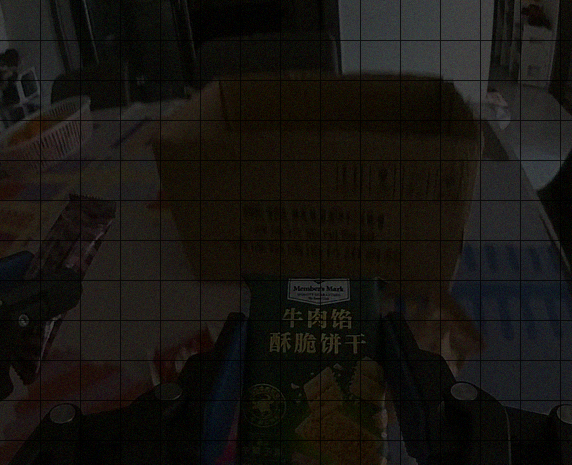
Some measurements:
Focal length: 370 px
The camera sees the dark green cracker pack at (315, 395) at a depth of 10 cm.
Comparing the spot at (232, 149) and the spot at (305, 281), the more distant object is the spot at (232, 149).
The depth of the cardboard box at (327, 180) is 24 cm.
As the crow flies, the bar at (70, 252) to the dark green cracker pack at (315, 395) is 12 cm.
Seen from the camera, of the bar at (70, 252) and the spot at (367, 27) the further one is the spot at (367, 27).
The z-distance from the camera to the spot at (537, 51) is 250 cm.
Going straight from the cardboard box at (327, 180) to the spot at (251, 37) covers 73 cm.
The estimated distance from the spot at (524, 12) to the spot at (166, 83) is 326 cm.
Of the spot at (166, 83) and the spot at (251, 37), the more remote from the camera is the spot at (166, 83).
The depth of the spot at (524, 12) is 253 cm.
